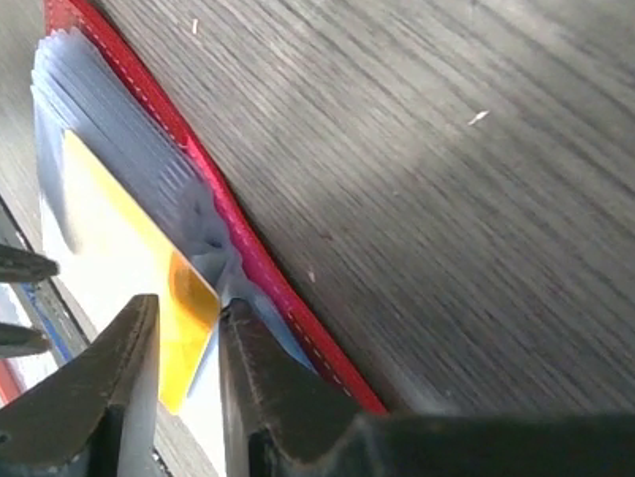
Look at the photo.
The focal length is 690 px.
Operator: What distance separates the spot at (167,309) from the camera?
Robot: Around 0.156 metres
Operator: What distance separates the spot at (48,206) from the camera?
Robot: Around 0.193 metres
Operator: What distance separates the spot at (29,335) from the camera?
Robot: Around 0.175 metres
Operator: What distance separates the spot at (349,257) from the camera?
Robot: Around 0.121 metres
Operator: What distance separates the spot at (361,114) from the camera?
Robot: Around 0.102 metres
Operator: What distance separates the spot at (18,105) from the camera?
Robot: Around 0.257 metres
